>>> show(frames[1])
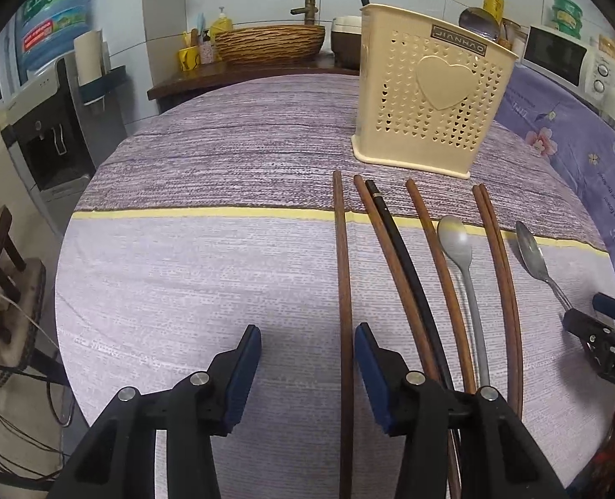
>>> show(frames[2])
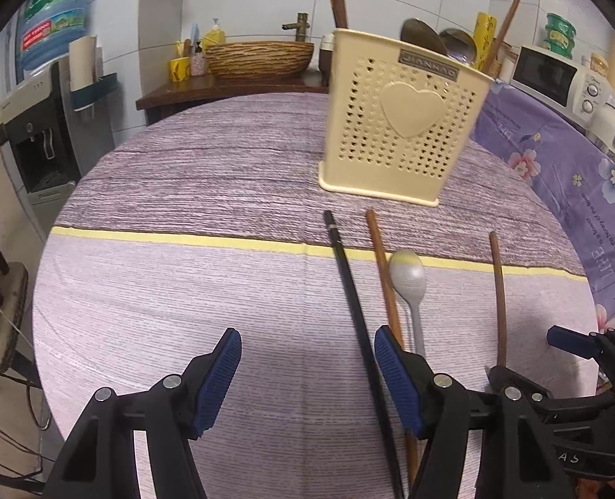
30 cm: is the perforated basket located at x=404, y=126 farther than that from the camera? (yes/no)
No
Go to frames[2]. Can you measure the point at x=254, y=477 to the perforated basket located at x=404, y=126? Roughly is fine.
26 cm
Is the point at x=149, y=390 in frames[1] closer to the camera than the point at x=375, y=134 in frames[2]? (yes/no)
Yes
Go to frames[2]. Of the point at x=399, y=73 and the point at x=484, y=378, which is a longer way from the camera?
The point at x=399, y=73
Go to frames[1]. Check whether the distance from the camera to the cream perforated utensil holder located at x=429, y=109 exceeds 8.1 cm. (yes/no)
Yes
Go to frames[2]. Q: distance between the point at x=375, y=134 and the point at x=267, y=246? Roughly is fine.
13 cm
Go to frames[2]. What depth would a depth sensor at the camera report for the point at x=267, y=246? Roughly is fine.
19 cm
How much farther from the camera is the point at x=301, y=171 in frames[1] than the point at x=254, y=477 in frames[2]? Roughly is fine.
14 cm
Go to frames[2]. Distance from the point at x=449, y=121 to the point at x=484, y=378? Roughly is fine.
21 cm
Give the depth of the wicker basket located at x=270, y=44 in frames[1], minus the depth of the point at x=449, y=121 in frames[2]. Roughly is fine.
41 cm
